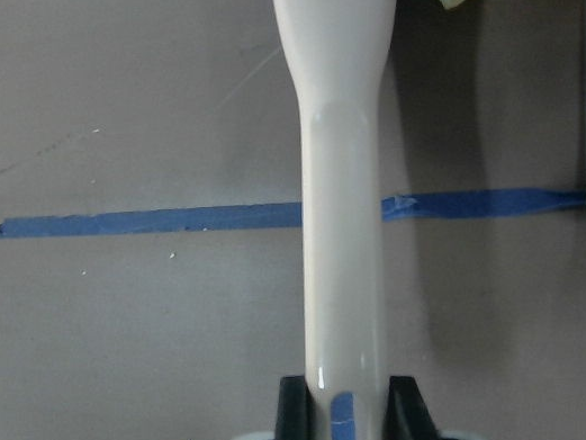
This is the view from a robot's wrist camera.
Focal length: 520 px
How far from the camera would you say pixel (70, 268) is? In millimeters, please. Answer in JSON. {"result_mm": 255}
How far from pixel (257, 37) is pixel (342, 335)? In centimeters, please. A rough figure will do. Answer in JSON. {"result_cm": 13}
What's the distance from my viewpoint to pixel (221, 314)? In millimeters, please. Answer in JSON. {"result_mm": 225}
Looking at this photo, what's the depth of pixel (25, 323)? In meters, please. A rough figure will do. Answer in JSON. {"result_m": 0.27}
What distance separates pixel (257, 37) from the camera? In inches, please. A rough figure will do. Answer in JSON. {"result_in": 8}
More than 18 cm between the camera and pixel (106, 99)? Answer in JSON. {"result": true}
